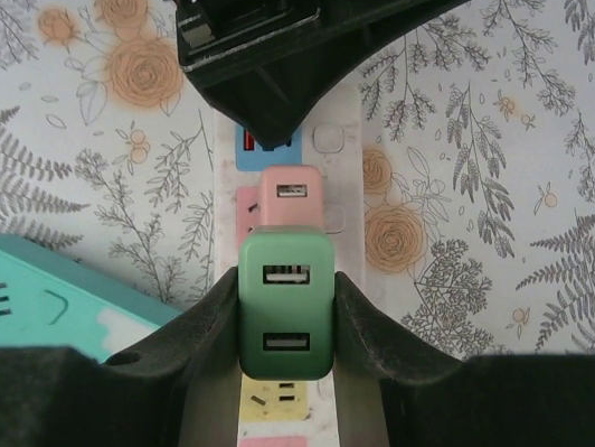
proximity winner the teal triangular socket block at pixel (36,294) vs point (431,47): The teal triangular socket block at pixel (36,294).
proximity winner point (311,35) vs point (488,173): Point (311,35).
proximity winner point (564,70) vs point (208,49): Point (208,49).
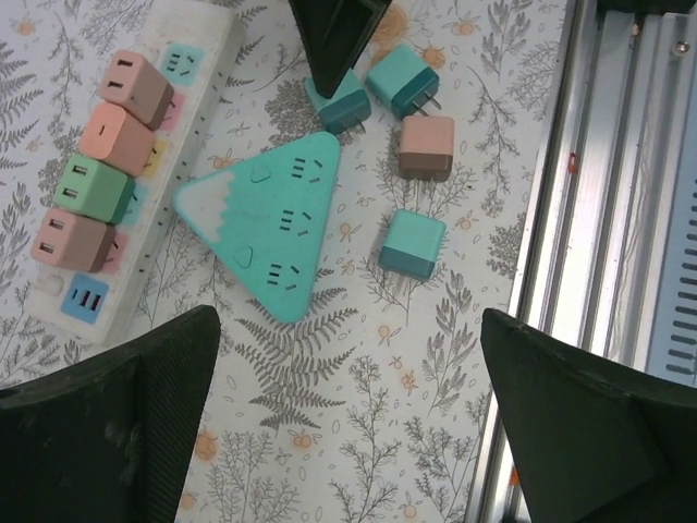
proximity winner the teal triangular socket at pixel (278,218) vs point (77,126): The teal triangular socket at pixel (278,218).
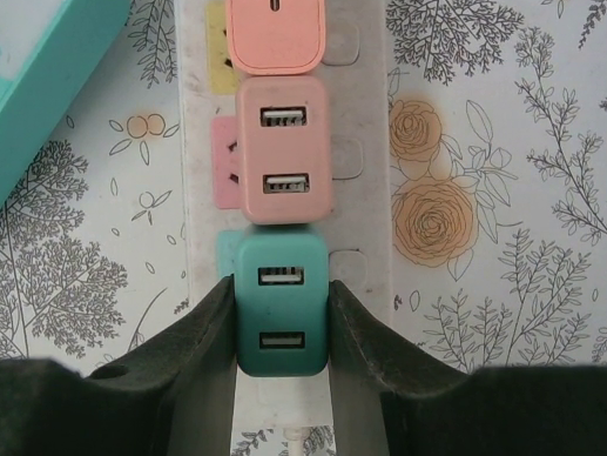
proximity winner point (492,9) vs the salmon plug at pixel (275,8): The salmon plug at pixel (275,8).
